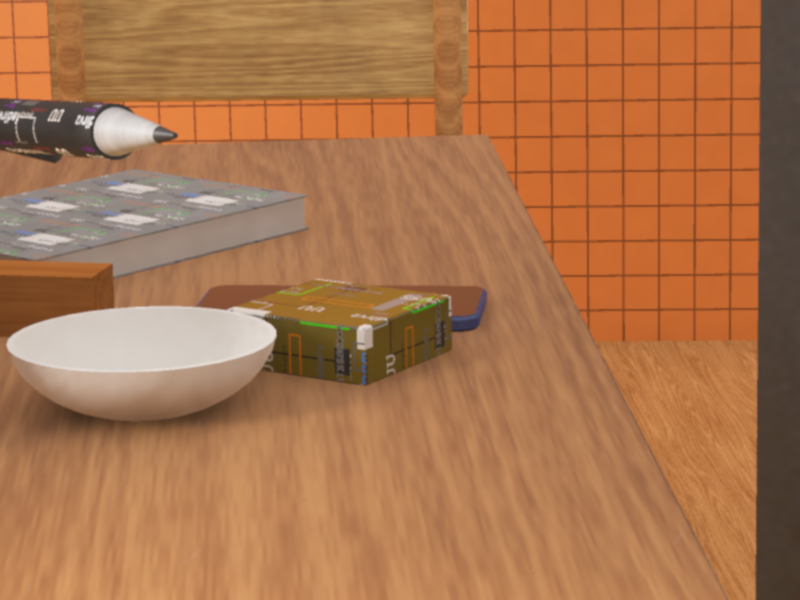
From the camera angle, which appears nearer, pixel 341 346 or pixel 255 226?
pixel 341 346

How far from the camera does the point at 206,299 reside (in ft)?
4.857

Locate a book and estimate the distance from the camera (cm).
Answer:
(142,220), 162.2 cm

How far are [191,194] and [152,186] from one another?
0.127 feet

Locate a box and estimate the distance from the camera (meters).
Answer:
(352, 330), 1.330 meters

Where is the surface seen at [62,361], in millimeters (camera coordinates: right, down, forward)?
(-161, 29, 1331)

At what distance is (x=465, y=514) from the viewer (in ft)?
3.722

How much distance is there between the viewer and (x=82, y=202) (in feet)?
5.507

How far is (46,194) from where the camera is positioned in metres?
1.705

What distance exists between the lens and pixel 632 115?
3.993 m

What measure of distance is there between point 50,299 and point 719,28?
2.631 m

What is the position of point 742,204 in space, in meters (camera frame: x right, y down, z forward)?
(0.492, -0.137, 4.015)

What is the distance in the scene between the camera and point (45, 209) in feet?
5.446

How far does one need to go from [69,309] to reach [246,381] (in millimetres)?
182

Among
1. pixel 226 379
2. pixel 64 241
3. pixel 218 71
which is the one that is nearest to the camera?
pixel 226 379

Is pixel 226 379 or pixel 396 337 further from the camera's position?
pixel 396 337

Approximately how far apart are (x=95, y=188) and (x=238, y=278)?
7.57 inches

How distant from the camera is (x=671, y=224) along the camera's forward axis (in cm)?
402.7

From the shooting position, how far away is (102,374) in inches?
48.87
